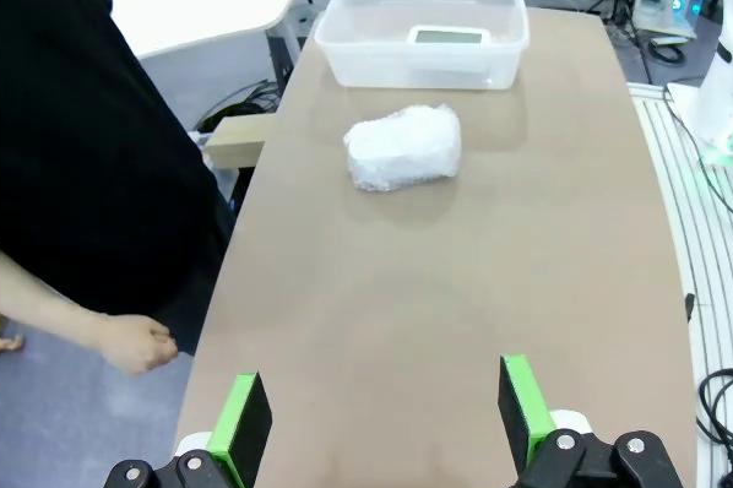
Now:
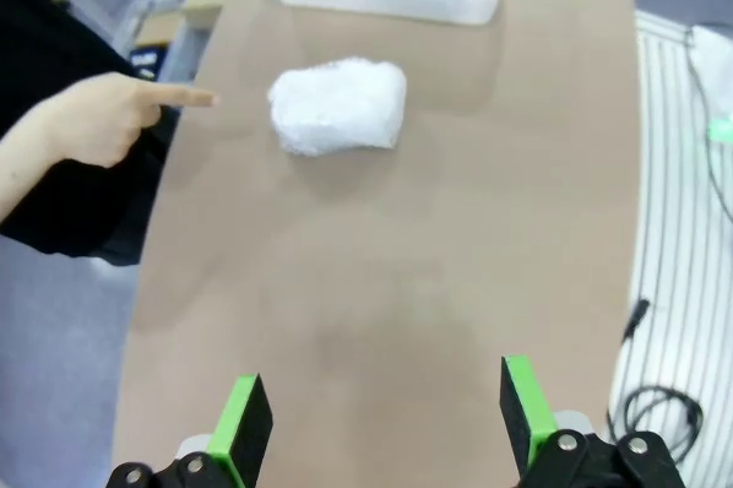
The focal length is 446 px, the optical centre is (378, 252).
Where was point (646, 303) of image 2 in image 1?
[692, 297]
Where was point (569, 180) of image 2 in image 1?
[602, 188]
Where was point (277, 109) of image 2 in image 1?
[353, 148]
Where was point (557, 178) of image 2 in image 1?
[592, 187]
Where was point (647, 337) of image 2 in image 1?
[701, 330]
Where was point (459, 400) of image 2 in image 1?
[557, 381]
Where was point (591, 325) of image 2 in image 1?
[655, 296]
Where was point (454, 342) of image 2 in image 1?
[540, 328]
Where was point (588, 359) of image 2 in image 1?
[662, 325]
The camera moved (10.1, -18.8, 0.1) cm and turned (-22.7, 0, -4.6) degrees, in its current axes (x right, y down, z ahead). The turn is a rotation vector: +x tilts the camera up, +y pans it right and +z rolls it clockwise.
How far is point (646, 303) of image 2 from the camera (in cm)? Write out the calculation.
Match in image 1: (692, 297)
Lens distortion: too large to triangulate
Estimated depth: about 55.6 cm
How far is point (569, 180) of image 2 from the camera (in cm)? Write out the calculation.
Match in image 1: (602, 188)
Lens distortion: too large to triangulate
Estimated depth: about 48.2 cm
